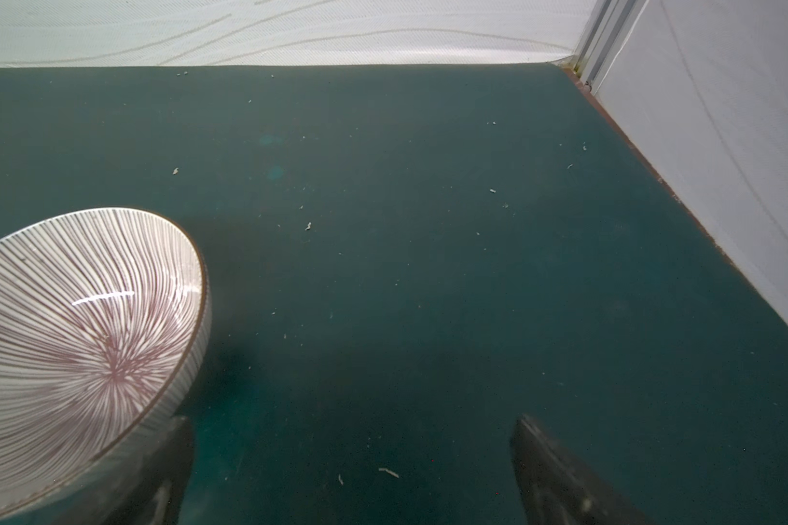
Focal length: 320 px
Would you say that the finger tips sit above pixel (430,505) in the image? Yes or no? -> Yes.
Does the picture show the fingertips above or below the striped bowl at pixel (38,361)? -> Below.
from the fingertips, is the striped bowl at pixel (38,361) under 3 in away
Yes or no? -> No.
